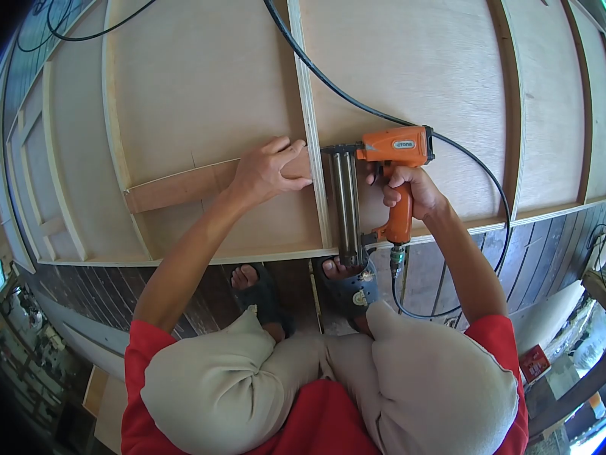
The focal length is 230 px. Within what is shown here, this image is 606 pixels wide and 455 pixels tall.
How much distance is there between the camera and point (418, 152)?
303mm

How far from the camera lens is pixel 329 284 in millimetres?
474

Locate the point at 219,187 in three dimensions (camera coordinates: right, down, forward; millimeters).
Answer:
(-150, -70, 392)

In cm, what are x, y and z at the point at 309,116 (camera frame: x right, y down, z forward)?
(0.8, -17.1, 33.1)

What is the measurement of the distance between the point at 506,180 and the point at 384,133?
0.332 meters

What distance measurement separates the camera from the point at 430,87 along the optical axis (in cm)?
30.7

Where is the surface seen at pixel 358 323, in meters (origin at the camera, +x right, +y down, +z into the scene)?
(0.116, 0.206, 0.458)

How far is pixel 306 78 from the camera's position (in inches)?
11.78

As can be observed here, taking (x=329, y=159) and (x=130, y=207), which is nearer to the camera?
(x=329, y=159)

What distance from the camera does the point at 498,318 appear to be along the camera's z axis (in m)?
0.226

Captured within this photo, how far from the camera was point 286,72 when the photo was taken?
12.76 inches

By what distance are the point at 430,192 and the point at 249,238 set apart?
0.343 metres

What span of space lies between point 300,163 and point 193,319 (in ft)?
1.913

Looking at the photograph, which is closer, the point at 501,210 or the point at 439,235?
the point at 439,235

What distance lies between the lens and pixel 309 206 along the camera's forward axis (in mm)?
437

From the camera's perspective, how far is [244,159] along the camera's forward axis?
0.344 meters

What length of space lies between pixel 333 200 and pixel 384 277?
0.247m

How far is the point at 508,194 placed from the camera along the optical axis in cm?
36.6

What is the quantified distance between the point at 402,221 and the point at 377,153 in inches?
4.77

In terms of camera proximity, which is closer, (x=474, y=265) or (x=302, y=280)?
(x=474, y=265)

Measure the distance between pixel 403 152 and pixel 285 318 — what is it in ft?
1.466
